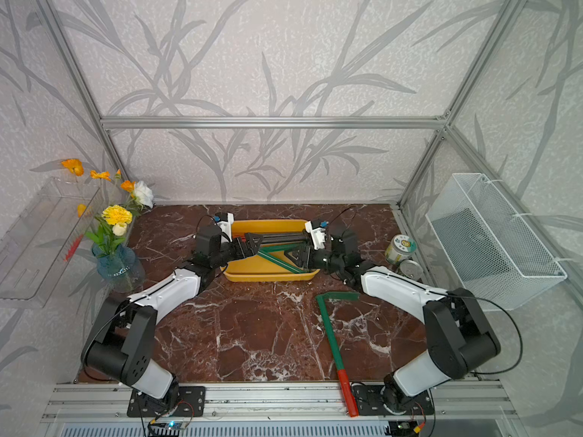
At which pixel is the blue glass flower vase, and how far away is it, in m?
(119, 268), 0.881 m
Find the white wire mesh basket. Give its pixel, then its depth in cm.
(510, 273), 60.8 cm
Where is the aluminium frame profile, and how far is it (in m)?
(582, 286), 0.563 m
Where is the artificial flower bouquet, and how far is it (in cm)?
(118, 213), 77.2 cm
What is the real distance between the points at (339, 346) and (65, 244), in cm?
78.9
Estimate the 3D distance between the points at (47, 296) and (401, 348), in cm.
95.1
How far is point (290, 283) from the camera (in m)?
0.99
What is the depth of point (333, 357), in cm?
81.7
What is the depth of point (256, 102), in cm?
93.2
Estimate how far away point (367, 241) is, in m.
1.10
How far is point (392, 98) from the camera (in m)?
0.92
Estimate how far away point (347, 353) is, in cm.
83.5
